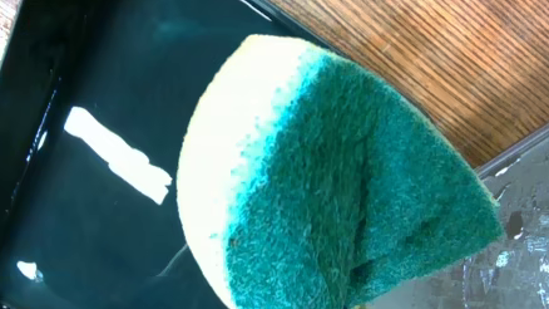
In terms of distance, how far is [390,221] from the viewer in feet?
0.277

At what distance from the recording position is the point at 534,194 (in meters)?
0.201

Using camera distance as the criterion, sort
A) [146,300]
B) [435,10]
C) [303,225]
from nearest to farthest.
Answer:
[303,225]
[435,10]
[146,300]

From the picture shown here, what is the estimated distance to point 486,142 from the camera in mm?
201

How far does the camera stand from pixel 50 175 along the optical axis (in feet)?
0.828

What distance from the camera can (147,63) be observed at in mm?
223

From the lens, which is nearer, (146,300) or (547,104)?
(547,104)

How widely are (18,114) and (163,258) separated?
0.362ft

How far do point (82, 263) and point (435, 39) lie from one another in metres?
0.247

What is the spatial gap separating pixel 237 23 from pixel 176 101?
0.053 metres

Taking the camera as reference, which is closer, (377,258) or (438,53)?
(377,258)

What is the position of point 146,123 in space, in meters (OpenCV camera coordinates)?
(-0.070, -0.016, 0.233)

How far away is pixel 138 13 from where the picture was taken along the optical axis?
21.7 centimetres

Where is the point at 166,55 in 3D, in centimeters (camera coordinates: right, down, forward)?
(-5.5, -5.1, 22.0)

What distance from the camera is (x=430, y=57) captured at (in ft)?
0.645

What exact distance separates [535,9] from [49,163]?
272 mm

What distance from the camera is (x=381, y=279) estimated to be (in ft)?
0.294

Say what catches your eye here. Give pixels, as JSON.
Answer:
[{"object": "green-and-yellow sponge", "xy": [324, 194]}]
